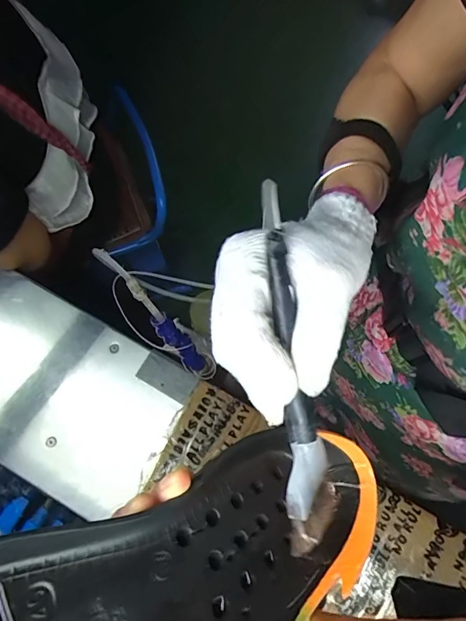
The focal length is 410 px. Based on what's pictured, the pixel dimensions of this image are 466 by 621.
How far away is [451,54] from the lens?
0.301 meters

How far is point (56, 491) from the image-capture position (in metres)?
0.550

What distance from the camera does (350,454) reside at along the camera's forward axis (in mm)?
244

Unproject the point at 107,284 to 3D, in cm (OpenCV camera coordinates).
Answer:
(-29.2, -6.1, 94.1)

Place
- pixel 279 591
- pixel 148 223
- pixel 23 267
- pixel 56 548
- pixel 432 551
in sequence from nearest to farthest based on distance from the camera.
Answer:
pixel 56 548 < pixel 279 591 < pixel 432 551 < pixel 23 267 < pixel 148 223

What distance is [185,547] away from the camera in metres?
0.190

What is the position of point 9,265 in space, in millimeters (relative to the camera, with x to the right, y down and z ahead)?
(-351, -71, 636)

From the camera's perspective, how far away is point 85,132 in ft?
2.266

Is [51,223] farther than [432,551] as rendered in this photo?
Yes

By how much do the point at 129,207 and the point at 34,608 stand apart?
31.77 inches

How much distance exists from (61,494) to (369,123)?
0.573 m

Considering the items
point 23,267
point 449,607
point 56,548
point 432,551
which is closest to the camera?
point 56,548

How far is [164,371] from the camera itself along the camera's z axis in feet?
1.937

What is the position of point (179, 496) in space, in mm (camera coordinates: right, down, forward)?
(-26, 90, 195)

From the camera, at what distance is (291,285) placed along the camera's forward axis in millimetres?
222

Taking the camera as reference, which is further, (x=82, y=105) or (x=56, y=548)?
(x=82, y=105)

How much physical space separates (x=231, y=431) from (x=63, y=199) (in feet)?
1.547

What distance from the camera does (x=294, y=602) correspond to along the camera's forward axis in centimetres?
19.8

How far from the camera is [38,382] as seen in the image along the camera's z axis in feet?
1.956

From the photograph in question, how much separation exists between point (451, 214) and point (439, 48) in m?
0.171

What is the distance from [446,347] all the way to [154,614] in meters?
0.220

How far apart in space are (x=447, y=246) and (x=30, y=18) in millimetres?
760

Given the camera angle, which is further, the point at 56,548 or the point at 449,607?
the point at 449,607
